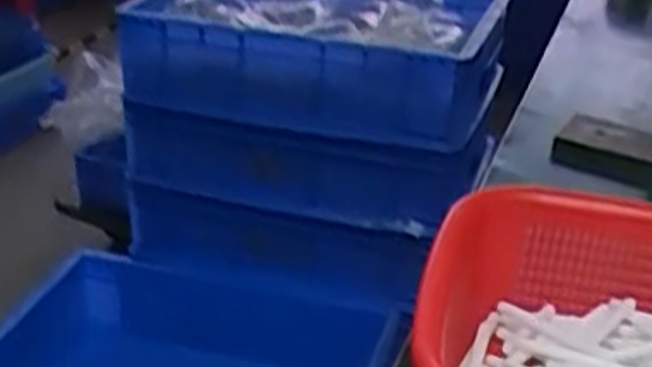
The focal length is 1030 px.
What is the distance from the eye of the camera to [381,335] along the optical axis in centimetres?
116.8

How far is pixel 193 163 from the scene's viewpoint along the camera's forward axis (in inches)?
45.82

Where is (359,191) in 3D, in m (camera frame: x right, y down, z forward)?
(0.037, 0.009, 1.138)

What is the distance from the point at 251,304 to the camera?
48.26 inches

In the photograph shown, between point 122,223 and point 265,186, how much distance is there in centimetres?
74.9

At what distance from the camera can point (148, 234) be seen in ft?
4.06

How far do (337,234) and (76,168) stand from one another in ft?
2.75

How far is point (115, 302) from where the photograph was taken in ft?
4.07

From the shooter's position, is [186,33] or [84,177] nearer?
[186,33]

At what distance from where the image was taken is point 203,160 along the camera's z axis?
1.16 meters

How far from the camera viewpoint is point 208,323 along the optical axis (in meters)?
1.24

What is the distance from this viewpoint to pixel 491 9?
120.0 centimetres

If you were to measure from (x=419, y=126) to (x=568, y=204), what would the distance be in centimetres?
52.6

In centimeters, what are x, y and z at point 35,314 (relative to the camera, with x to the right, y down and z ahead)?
(-34.6, 15.6, 121.1)

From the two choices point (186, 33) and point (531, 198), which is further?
point (186, 33)

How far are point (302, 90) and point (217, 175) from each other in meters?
0.15

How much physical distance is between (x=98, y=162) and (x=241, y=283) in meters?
0.69

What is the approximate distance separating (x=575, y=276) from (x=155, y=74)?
71.2 centimetres

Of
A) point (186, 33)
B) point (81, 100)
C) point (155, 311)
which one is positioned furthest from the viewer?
point (81, 100)

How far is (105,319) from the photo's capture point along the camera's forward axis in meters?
1.24

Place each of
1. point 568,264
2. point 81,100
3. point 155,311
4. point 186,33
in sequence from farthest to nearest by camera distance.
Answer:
point 81,100 → point 155,311 → point 186,33 → point 568,264

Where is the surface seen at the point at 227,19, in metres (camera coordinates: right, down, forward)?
(-0.114, -0.189, 1.191)

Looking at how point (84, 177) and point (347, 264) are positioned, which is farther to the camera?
point (84, 177)
